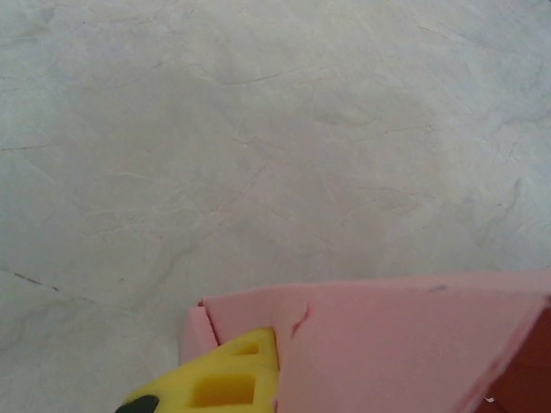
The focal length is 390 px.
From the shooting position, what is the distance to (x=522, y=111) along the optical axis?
367mm

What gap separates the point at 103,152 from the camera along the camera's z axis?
0.608 feet

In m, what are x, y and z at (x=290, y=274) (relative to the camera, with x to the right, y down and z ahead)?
(0.008, 0.035, 0.204)

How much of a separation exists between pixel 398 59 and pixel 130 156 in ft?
0.752

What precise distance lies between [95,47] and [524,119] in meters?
0.365

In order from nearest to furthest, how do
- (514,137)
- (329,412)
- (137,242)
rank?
(329,412), (137,242), (514,137)

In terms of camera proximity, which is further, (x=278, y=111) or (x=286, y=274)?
(x=278, y=111)

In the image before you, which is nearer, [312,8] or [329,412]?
[329,412]

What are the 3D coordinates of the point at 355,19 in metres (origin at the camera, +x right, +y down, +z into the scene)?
(0.064, -0.148, 0.308)

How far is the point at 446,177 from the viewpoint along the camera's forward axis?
0.285 m

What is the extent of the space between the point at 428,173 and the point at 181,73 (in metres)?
0.179

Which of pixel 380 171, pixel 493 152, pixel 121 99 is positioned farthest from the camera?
pixel 493 152

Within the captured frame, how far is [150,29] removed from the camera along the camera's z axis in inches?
8.74

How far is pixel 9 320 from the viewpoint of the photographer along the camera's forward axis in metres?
0.147

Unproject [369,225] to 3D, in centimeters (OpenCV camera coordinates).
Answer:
(5.7, 1.2, 23.8)

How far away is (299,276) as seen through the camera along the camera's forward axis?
0.205 meters

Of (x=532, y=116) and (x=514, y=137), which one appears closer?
(x=514, y=137)

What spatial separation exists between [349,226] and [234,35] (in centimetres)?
14.0

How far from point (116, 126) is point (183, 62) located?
0.058 m

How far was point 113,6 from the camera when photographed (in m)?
0.217

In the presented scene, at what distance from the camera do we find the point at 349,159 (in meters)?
0.251

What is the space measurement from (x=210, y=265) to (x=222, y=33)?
0.148 m

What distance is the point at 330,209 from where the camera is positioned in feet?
0.754
